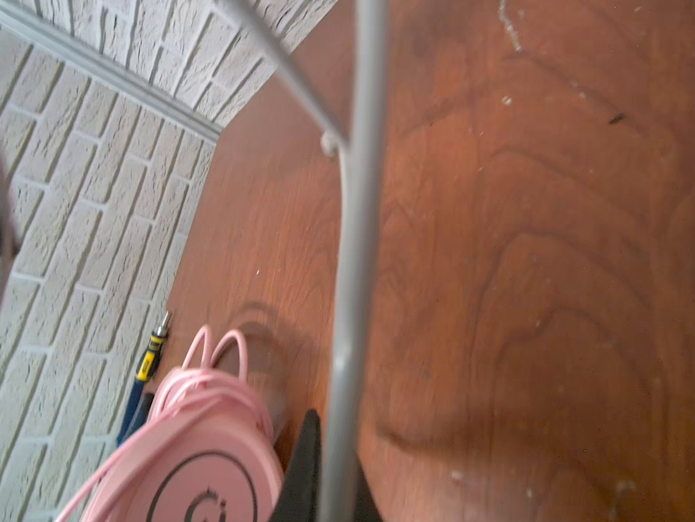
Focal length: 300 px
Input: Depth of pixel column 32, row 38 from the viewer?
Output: 497 mm
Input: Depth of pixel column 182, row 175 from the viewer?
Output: 676 mm
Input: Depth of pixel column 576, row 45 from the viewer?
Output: 131 mm
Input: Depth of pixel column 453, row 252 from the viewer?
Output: 145 mm
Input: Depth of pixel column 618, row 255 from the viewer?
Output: 103 mm
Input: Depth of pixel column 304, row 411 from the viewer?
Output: 188 mm
